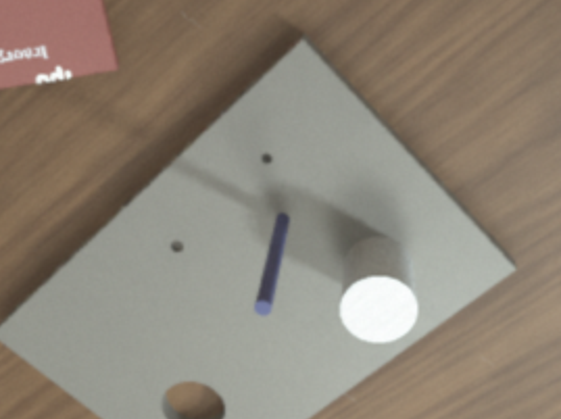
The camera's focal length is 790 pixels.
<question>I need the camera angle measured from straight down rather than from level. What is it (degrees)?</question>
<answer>26°.</answer>
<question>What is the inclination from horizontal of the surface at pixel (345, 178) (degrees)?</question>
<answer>0°.</answer>
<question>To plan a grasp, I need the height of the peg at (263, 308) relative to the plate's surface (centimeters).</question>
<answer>6 cm.</answer>
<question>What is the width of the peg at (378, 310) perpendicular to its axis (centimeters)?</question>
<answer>3 cm.</answer>
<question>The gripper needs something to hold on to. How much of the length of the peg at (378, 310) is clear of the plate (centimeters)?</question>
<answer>3 cm.</answer>
